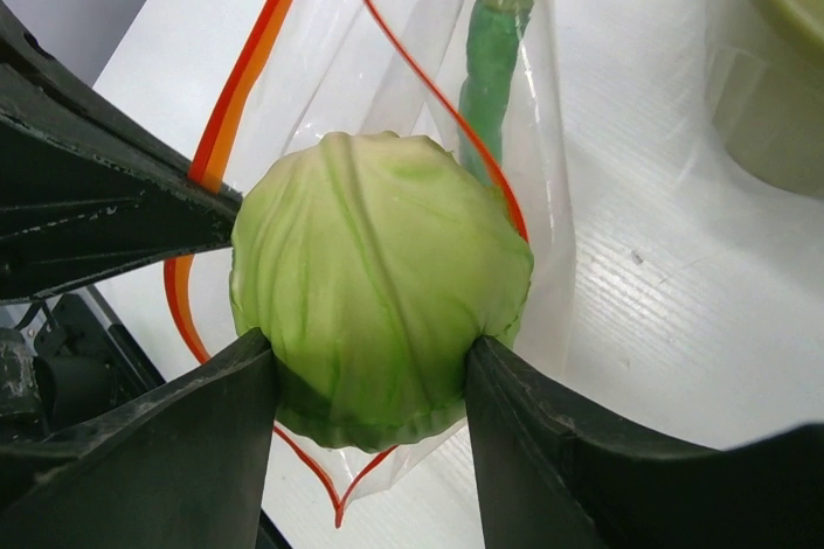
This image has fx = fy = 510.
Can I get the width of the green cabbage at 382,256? Roughly 72mm
